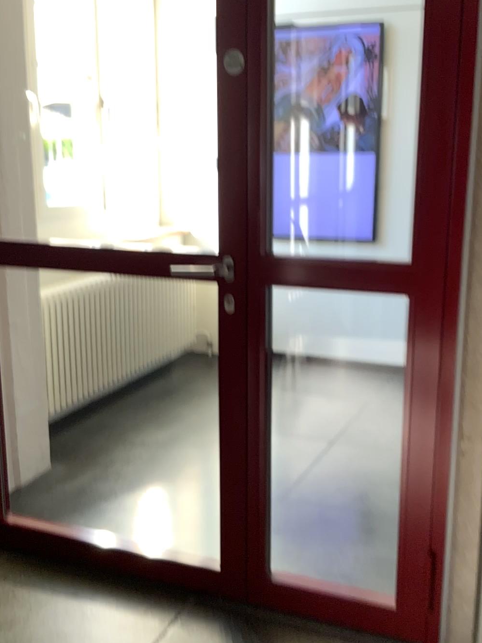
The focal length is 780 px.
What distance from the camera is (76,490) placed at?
3232 mm

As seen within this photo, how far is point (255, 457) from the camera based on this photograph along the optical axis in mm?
2304

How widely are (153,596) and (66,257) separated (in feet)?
3.66

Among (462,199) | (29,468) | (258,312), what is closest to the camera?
(462,199)

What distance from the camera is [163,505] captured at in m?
3.06

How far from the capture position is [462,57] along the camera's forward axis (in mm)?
1862

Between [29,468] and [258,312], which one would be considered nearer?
[258,312]

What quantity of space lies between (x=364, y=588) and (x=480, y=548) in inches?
20.0

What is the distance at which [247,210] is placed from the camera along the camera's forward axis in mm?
2153

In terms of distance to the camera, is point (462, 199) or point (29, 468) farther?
point (29, 468)

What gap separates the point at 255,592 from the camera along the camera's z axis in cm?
239

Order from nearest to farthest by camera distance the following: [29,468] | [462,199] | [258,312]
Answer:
[462,199] → [258,312] → [29,468]

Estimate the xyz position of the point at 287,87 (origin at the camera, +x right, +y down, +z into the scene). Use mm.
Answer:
(285, -1423, 4749)

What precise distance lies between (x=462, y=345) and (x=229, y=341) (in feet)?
2.17

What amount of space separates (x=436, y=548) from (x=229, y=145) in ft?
4.08

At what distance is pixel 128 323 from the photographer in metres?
4.50

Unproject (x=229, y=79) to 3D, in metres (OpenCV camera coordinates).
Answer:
(-0.03, -0.65, 2.09)

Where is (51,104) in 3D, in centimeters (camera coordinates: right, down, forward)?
(-104, -119, 434)

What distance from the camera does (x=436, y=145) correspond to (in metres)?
1.91

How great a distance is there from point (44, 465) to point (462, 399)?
212 centimetres

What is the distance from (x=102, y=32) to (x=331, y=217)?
173cm

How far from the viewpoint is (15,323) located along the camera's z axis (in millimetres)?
3082
